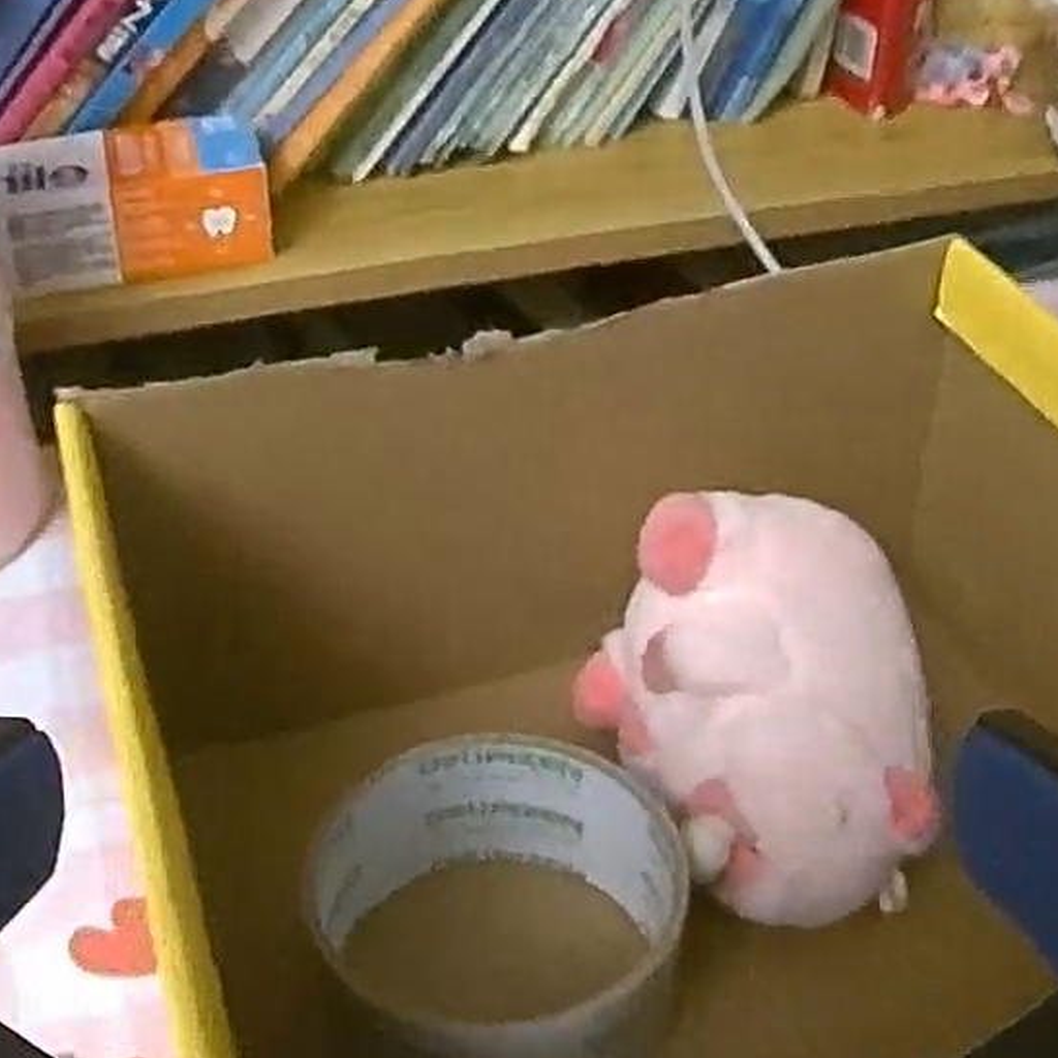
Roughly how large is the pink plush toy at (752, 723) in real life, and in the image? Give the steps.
Real span ≈ 10.1 cm
Edge pixels: (730, 495), (772, 923)
Span in the image = sqrt((772 - 730)^2 + (923 - 495)^2) = 430 px
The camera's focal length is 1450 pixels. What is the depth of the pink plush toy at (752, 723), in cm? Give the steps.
Distance = focal length * real span / span in the image = 1450 * 10.1 / 430 = 34.1 cm
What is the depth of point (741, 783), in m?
0.312
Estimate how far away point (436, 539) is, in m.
0.369
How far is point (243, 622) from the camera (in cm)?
36.2
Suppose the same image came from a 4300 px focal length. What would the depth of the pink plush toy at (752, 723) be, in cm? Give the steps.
Distance = focal length * real span / span in the image = 4300 * 10.1 / 430 = 101.0 cm
